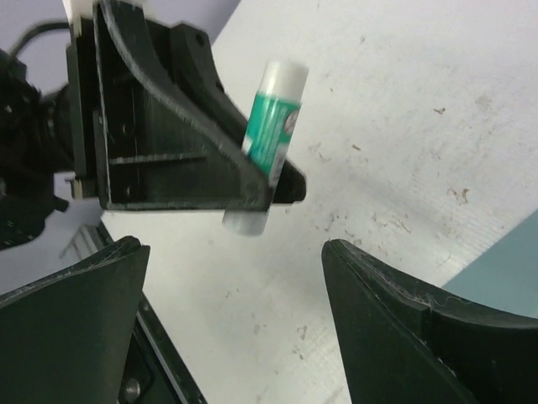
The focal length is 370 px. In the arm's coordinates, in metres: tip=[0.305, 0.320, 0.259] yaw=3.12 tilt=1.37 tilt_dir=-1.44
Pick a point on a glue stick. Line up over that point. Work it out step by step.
Glue stick: pixel (276, 104)
Where the gripper would land: (403, 317)
Error right in the image ≈ 0.032 m (as if seen from straight overhead; perspective puts the point's pixel left of the landing spot)
Error up in the image ≈ 0.049 m
Image right, in the arm's axes = (cos(yaw), sin(yaw)) = (cos(3.12), sin(3.12)) = (-1.000, 0.022)
Image up, in the arm's axes = (-sin(yaw), cos(yaw)) = (-0.022, -1.000)
Move = error right × image right + error up × image up = 0.032 × (-1.000, 0.022) + 0.049 × (-0.022, -1.000) = (-0.033, -0.048) m
Target = tip + move = (0.305, 0.320) + (-0.033, -0.048) = (0.272, 0.272) m
Length of the move = √((-0.033)² + (-0.048)²) = 0.058 m
Already lined up (within 0.02 m)? 0.058 ≥ 0.02, so no
